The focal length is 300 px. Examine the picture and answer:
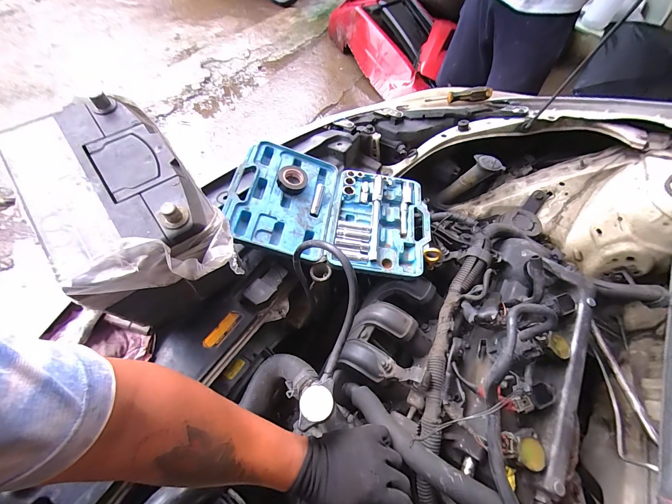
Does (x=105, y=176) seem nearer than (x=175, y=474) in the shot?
No

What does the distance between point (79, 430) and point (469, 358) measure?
1.629ft

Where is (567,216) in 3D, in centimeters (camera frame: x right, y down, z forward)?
(53.0, -8.1, 68.5)

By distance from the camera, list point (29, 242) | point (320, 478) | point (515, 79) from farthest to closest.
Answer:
point (29, 242)
point (515, 79)
point (320, 478)

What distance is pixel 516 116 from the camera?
667mm

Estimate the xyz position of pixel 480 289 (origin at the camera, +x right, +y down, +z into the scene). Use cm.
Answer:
(24.1, 6.2, 50.0)

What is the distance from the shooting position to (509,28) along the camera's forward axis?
3.098 ft

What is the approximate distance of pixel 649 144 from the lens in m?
0.589

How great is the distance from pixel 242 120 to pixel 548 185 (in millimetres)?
1678

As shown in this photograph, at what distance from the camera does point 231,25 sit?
2.266 metres

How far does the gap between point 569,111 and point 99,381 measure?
2.869 ft

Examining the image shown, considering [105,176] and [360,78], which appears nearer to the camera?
[105,176]

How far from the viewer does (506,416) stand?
44.3cm

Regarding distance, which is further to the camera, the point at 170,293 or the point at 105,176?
the point at 170,293

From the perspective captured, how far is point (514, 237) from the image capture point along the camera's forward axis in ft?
2.022

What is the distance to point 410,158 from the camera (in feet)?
2.379

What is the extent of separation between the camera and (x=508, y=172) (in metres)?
0.782

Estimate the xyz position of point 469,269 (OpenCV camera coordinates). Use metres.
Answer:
(0.232, 0.031, 0.524)

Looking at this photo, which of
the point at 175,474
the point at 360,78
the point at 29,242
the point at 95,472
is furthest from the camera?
the point at 360,78

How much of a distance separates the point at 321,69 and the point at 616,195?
6.542 feet

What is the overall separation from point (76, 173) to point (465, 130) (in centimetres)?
71.5

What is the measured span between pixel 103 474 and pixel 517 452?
17.49 inches

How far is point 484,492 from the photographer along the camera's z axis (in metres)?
0.354
